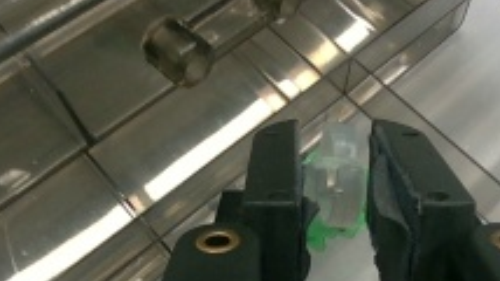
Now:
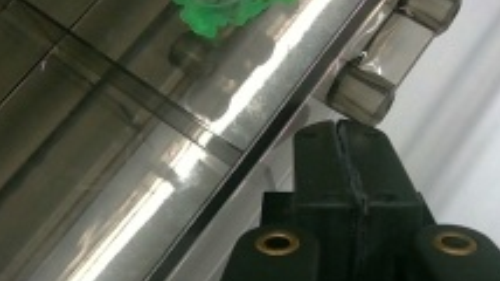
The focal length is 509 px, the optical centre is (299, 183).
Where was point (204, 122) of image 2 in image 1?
hidden
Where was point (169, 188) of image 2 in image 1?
out of view
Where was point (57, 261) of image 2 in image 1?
out of view
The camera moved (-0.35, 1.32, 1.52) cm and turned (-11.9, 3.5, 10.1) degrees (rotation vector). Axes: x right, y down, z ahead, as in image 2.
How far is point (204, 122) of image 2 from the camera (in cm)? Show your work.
Match in image 1: hidden, so can't triangulate
Depth by eye ≈ 15.1 cm
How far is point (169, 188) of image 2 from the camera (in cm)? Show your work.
Match in image 1: out of view, so can't triangulate
Depth by eye ≈ 14.2 cm
